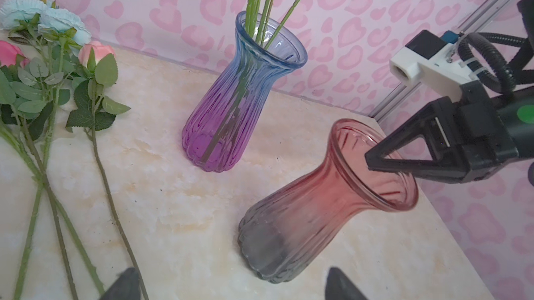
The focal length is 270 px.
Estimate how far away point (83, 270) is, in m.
0.286
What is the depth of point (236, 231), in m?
0.396
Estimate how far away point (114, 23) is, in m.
0.541
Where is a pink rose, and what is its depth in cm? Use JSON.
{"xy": [103, 49], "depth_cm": 44.8}
